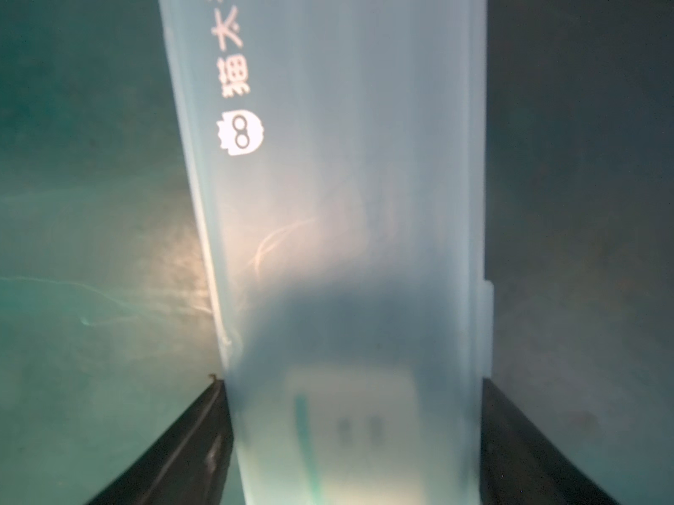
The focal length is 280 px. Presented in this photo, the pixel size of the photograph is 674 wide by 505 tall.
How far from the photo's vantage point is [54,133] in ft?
0.290

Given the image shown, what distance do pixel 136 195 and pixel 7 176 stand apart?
1.66 inches

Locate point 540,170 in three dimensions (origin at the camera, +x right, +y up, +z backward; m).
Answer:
(0.063, 0.024, -0.088)

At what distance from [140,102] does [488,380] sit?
13.7cm

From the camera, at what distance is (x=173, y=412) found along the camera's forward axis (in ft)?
0.359

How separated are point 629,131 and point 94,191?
0.169 metres

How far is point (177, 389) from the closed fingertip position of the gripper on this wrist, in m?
0.066

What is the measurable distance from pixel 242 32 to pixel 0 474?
0.606ft

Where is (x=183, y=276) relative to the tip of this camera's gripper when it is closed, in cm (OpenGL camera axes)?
(-5.8, 4.1, -0.2)

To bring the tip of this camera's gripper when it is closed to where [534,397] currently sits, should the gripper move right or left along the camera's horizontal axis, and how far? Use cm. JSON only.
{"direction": "right", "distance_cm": 6.7}

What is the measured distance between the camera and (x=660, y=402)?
104mm

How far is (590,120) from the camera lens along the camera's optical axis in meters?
0.084

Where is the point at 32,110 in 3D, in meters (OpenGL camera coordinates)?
(-0.095, 0.041, -0.087)

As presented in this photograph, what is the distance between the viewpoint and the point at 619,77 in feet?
0.268

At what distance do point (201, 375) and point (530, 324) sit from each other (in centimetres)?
11.9

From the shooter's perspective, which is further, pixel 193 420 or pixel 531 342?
pixel 531 342

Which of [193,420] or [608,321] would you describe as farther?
[608,321]

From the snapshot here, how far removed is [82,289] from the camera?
0.099 metres

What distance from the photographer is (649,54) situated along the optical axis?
8.0cm

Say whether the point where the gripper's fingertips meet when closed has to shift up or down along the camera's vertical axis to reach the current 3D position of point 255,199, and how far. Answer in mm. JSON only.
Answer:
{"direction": "up", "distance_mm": 63}

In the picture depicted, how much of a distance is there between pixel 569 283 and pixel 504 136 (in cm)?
5.1

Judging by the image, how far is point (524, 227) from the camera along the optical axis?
0.092 metres

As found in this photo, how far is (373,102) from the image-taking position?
0.253 ft

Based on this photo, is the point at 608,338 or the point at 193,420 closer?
the point at 193,420

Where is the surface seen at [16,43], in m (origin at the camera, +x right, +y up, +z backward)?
(-0.096, 0.058, -0.083)
